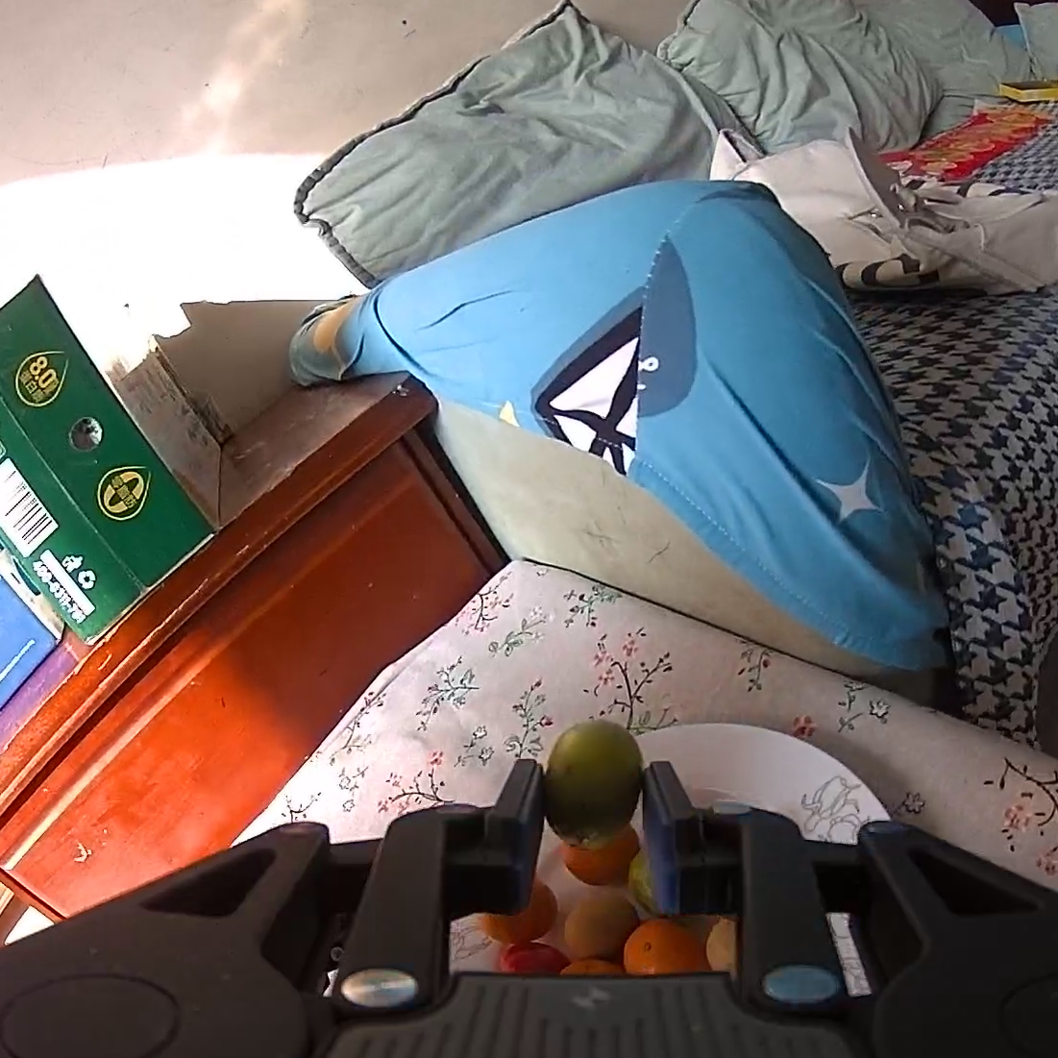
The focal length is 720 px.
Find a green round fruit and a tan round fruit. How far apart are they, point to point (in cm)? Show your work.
Green round fruit: at (596, 759), depth ≈ 12.6 cm
Tan round fruit: at (601, 920), depth ≈ 25.8 cm
Offset in the image plane ≈ 9.3 cm
Depth offset = 25.8 − 12.6 = 13.2 cm
Distance = √(offset in the image plane² + depth offset²) = √(9.3² + 13.2²) = 16.1 cm
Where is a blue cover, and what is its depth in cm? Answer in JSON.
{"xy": [671, 330], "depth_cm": 24.1}
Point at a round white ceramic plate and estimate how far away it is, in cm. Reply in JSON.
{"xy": [761, 768], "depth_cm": 28.7}
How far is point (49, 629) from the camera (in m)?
0.429
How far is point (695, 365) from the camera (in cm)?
24.4
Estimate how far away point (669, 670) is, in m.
0.364
